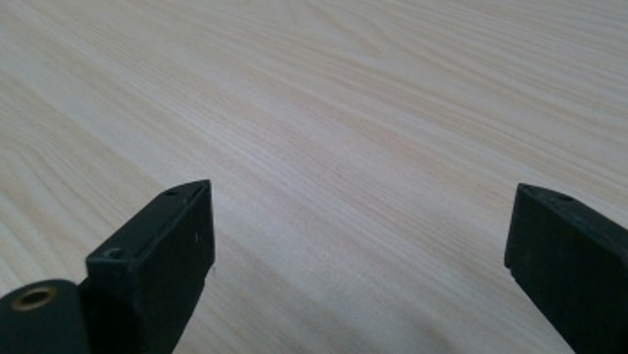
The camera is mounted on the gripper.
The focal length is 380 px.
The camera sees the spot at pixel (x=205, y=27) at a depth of 8.9 inches.
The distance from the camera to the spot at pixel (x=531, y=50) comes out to 8.6 inches.
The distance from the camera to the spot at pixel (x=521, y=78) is 8.0 inches.
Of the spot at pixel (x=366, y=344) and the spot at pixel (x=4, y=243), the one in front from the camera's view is the spot at pixel (x=366, y=344).
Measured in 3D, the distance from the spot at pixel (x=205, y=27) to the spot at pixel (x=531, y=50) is 7.6 inches.
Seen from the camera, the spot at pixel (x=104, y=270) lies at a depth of 2.5 inches.
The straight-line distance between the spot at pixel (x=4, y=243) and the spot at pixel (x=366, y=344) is 5.3 inches.
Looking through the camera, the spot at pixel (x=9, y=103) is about 7.3 inches away.
